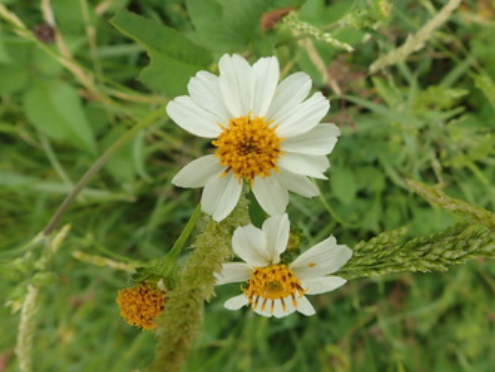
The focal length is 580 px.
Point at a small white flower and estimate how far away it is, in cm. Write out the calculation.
Position in the image: (253, 134)
Opposite edges: (180, 95), (324, 176)
Size in pixels = √((324 − 180)² + (176 − 95)²) = 165 px
Actual size ≈ 3.4 cm
Depth = focal length × actual size ÷ size in pixels = 580 × 3.4 ÷ 165 = 12.0 cm
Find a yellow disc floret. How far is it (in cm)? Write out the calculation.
Position in the image: (248, 148)
Opposite edges: (220, 134), (277, 161)
Size in pixels = √((277 − 220)² + (161 − 134)²) = 63 px
Actual size ≈ 1.3 cm
Depth = focal length × actual size ÷ size in pixels = 580 × 1.3 ÷ 63 = 12.0 cm
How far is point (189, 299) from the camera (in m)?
0.085
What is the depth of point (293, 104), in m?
0.119
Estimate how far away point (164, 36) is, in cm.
12.9
